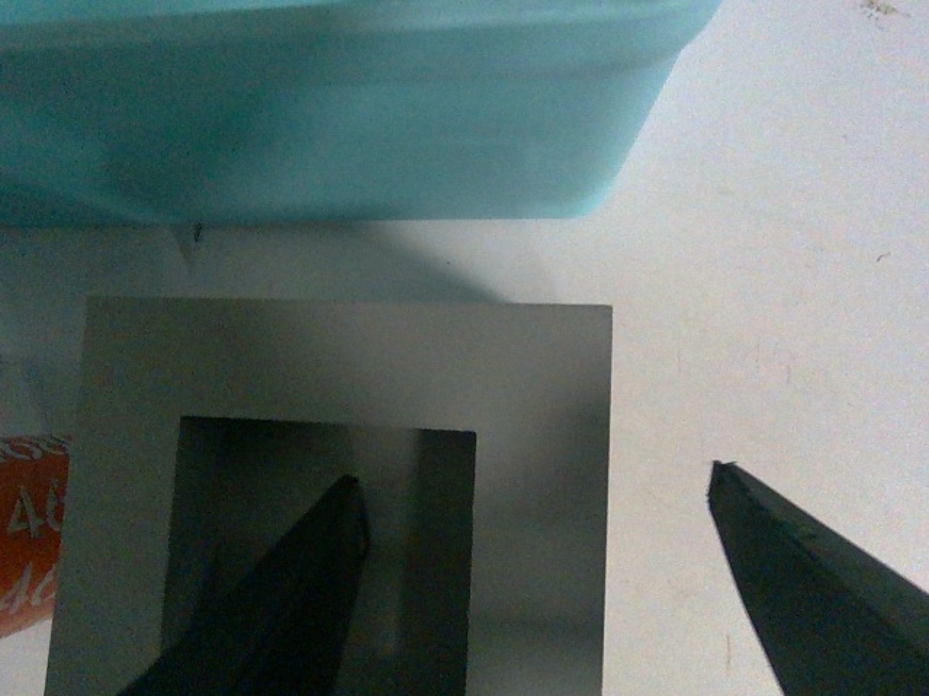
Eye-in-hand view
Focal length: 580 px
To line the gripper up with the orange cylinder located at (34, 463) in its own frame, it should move 11.1 centimeters to the left and 2.1 centimeters down.
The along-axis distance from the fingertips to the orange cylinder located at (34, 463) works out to 3.0 centimeters.
